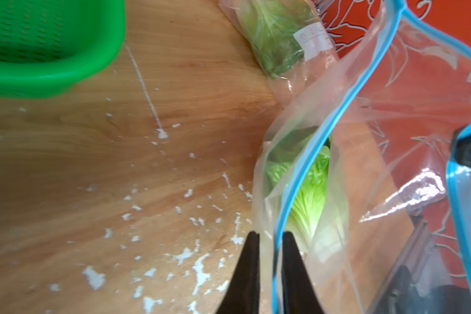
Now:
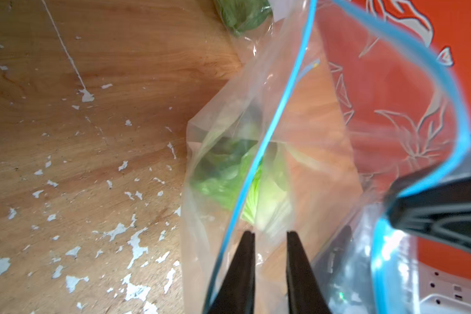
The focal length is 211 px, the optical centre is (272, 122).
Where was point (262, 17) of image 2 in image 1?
[295, 59]
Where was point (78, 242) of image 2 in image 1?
[154, 264]
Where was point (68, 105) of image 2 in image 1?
[149, 141]
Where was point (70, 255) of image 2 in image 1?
[147, 276]
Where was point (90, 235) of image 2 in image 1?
[163, 257]
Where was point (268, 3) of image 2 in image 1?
[300, 47]
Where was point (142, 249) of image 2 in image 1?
[205, 275]
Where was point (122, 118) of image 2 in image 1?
[187, 151]
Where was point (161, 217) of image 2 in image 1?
[220, 244]
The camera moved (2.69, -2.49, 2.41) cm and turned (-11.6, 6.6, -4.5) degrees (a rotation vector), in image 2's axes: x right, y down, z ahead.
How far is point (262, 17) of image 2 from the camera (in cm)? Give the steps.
Same point in image 1: (295, 59)
Lens distortion: small, but non-square pixels can throw off triangulation
Depth by eye ≈ 32.1 cm
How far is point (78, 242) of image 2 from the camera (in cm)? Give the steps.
Same point in image 1: (154, 264)
Lens distortion: small, but non-square pixels can throw off triangulation
Depth by eye ≈ 19.5 cm
